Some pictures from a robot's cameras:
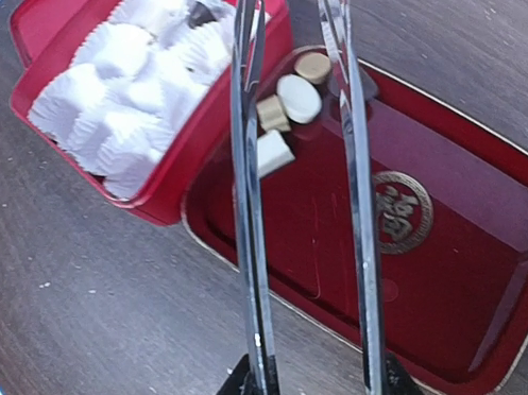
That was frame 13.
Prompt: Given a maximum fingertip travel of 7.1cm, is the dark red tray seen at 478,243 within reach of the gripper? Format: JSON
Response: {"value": false}

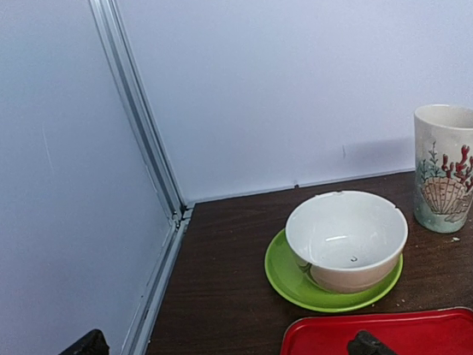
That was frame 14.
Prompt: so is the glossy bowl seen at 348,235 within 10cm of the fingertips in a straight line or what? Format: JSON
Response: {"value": false}

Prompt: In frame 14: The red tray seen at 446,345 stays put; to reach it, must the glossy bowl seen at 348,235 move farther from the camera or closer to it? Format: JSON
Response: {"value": "closer"}

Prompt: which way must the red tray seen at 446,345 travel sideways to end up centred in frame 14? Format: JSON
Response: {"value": "left"}

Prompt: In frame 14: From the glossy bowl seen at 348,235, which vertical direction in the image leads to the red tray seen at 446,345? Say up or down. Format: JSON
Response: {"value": "down"}

